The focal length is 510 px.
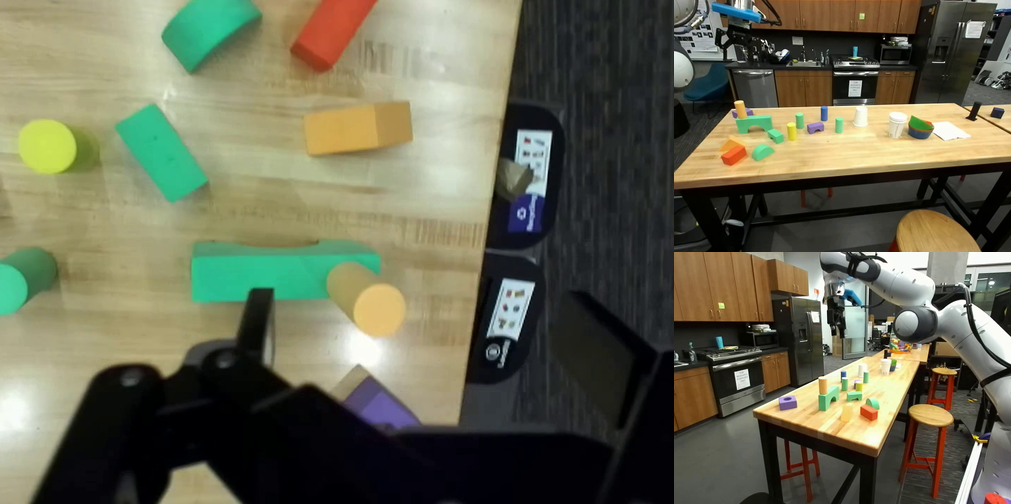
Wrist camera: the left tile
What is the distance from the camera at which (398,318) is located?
0.352m

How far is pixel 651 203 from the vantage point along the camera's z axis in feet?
5.841

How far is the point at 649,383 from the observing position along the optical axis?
0.344 ft

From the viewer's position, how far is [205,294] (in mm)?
394

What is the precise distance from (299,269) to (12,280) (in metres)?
0.207

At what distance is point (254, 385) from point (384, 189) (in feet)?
1.327

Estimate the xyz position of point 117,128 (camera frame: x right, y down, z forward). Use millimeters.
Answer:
(-170, -96, 394)

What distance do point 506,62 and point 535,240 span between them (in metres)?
0.651

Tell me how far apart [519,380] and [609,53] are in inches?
43.14

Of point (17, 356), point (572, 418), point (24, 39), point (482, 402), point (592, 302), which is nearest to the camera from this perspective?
point (592, 302)

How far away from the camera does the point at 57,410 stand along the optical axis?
17.88 inches

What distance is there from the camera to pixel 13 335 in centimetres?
43.5

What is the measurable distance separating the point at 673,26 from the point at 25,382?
1985 millimetres

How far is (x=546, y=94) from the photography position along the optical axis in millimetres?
1604

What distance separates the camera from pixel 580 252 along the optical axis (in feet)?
5.766

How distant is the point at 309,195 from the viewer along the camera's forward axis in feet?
1.567

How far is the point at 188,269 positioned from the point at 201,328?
5.7 centimetres

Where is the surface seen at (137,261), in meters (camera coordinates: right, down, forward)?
(-0.177, 0.008, 0.449)

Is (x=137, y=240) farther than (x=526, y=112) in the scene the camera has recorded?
No

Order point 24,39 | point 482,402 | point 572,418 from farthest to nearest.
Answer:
point 572,418 → point 482,402 → point 24,39

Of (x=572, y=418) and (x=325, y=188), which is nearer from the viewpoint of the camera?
(x=325, y=188)

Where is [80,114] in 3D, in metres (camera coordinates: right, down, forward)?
(-0.212, -0.114, 0.420)

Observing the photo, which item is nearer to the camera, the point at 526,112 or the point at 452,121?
the point at 452,121
